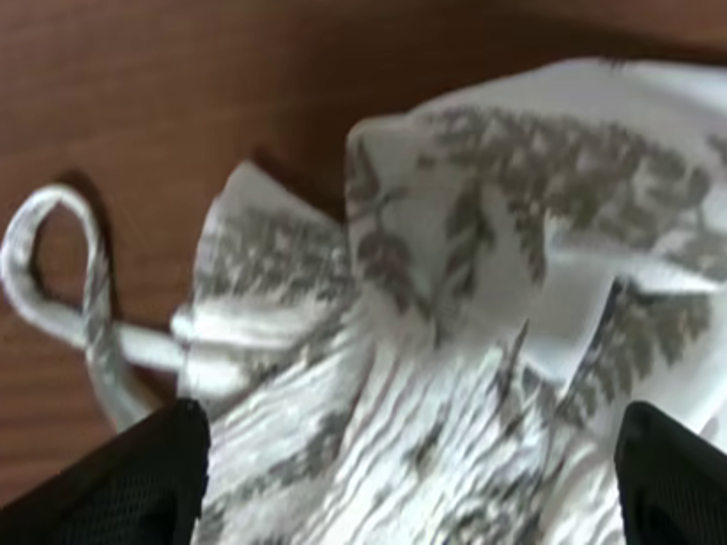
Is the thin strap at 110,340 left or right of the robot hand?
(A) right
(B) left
(B)
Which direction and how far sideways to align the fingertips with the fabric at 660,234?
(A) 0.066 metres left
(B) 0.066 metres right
(B)
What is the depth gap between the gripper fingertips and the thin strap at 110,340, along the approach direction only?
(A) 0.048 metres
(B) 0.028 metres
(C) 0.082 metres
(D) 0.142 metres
(C)
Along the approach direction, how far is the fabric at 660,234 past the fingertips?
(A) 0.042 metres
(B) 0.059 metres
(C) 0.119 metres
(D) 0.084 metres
(B)
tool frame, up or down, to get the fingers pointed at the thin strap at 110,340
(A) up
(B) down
(B)
